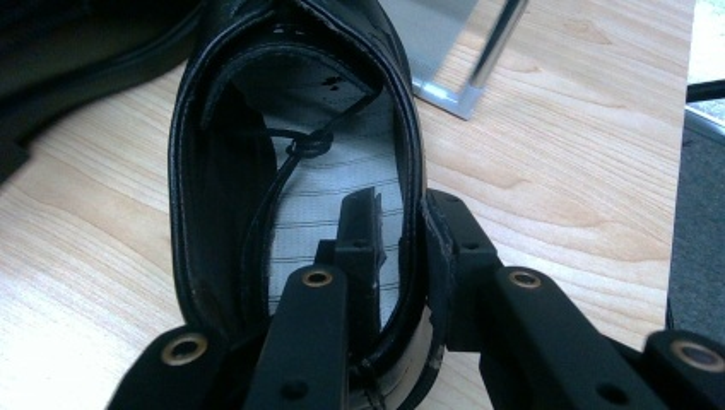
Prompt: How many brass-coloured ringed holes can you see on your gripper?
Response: I can see four of them.

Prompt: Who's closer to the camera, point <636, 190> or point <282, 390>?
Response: Point <282, 390>

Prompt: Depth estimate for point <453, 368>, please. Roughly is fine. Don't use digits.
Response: One hundred seventy-four millimetres

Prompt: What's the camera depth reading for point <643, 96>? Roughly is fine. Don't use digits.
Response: Two hundred seventy-one millimetres

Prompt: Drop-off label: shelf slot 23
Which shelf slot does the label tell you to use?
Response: Shelf slot 23.

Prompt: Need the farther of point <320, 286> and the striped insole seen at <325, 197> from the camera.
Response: The striped insole seen at <325, 197>

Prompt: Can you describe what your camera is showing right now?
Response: I'm looking down at a black shoe on a table with a light wood-grain surface, and my black gripper fingers are closing around its edge. The shoe has a pale lined insole and a dark lace lying across its opening. Behind it is a clear, flat-edged object, and another dark item sits at the upper left.

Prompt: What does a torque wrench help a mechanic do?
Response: It helps tighten a bolt or nut to a specific torque.

